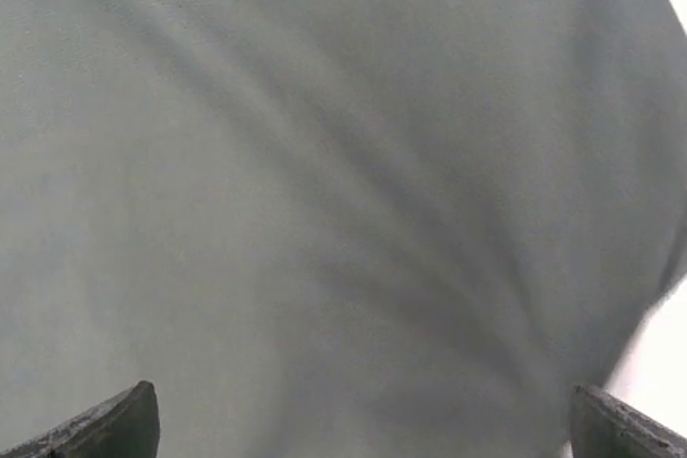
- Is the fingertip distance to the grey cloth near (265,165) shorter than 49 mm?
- no
